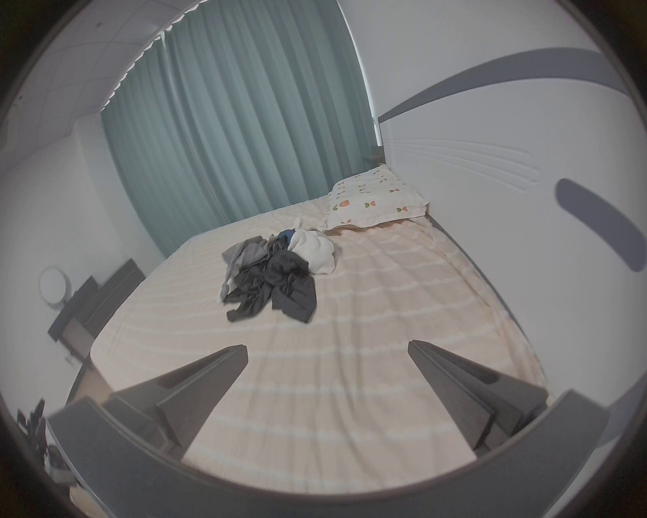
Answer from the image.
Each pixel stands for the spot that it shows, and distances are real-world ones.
distance from the spot at pixel (402,140) to the spot at pixel (408,157) is roughly 9.3cm
Of the spot at pixel (408,157) and the spot at pixel (468,303), the lower depth value goes to the spot at pixel (468,303).
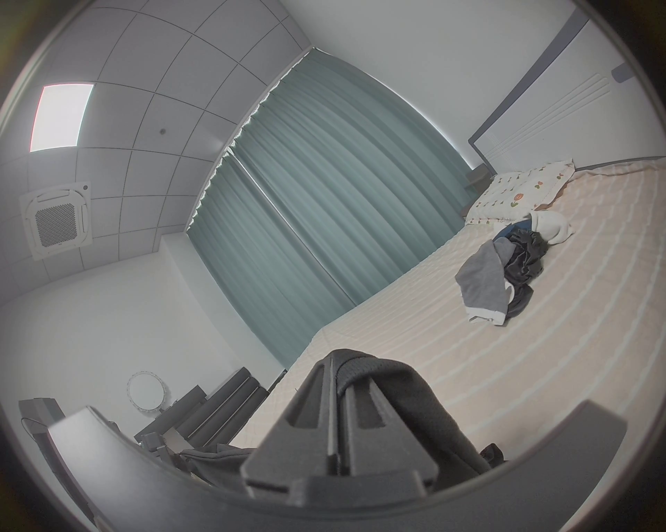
distance from the spot at pixel (436,226) to the spot at pixel (218,327) is roughly 290.8cm
Of the spot at pixel (336,291) and the spot at pixel (252,282), the lower depth value goes to the spot at pixel (336,291).
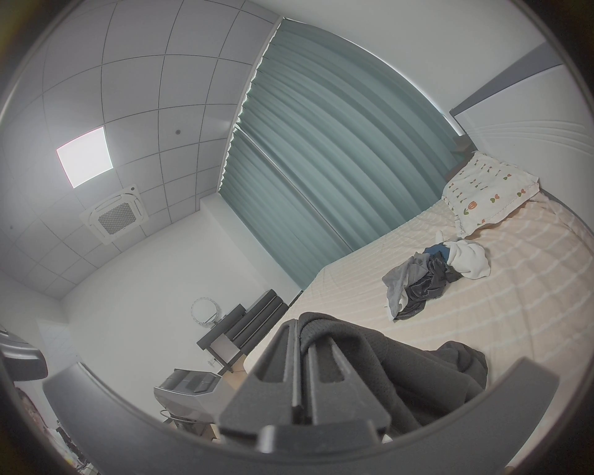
distance from the spot at pixel (398,267) to the spot at pixel (428,133) is roughly 132.9cm
Of the spot at pixel (235,167) and the spot at pixel (428,133), the lower depth value goes to the spot at pixel (428,133).
